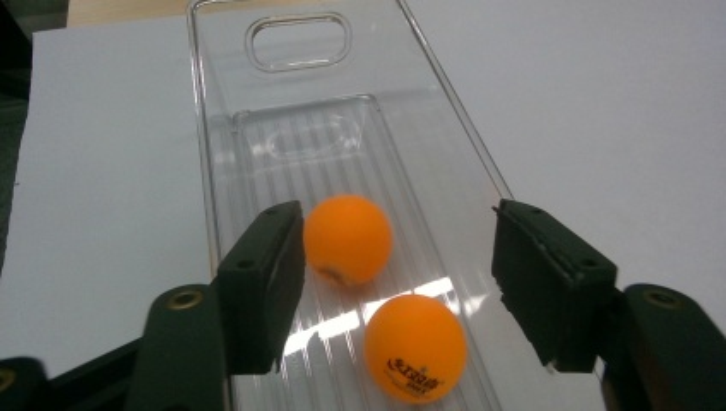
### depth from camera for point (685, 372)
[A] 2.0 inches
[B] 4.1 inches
A

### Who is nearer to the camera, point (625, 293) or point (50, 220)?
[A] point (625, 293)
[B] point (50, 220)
A

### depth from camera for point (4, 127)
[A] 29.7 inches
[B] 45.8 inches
A

